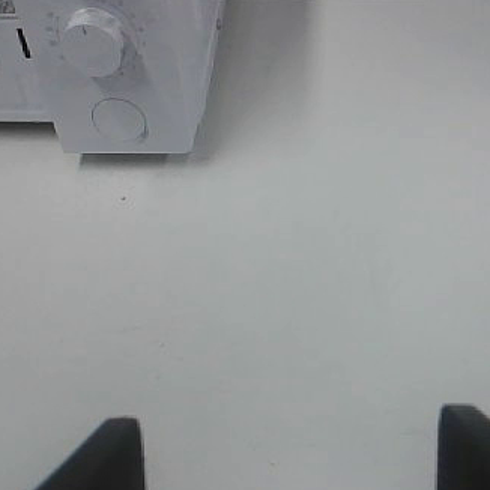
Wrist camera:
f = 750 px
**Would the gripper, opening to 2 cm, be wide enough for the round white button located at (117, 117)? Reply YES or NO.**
NO

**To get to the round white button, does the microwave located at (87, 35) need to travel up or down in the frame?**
down

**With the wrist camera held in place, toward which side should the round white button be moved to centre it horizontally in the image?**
right

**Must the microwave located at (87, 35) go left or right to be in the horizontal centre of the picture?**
right

